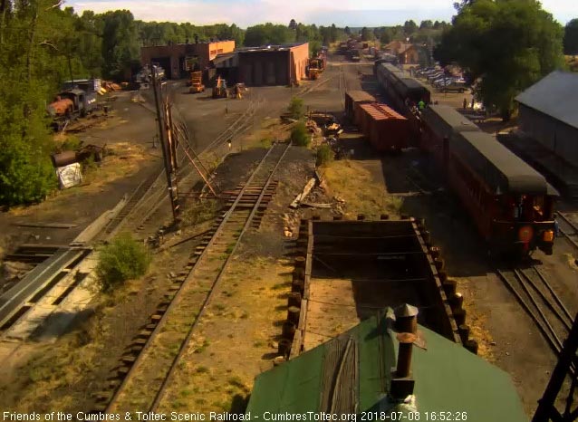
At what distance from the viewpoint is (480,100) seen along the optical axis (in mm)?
37594

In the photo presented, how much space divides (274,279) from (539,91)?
23.1 meters

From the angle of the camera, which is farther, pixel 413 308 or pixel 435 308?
pixel 435 308

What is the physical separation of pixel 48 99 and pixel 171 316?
2969cm

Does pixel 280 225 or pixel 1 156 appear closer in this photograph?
pixel 280 225

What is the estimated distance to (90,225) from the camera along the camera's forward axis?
18.3 meters

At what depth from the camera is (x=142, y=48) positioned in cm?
6328

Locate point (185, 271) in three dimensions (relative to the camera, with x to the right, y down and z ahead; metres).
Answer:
(-2.72, 1.58, 13.57)

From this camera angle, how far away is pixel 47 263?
1589 centimetres

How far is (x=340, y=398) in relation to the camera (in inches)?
222

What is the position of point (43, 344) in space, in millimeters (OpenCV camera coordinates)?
(-5449, 2971, 11492)

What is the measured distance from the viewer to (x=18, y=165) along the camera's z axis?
21.5m

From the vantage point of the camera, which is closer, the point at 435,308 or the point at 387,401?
the point at 387,401

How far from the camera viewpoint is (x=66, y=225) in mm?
18578

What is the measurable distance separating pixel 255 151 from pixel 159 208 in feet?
23.0

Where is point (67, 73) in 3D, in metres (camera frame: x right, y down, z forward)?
(-22.33, -13.83, 52.09)

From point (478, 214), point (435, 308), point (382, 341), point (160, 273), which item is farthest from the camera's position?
point (478, 214)

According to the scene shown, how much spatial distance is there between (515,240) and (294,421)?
1087cm

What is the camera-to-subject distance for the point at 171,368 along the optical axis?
9367 millimetres

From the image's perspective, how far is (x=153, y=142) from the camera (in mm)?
30906

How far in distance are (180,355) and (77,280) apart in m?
6.55

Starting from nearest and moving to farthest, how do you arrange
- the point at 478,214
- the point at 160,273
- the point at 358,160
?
the point at 160,273 → the point at 478,214 → the point at 358,160

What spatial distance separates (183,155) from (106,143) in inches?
255
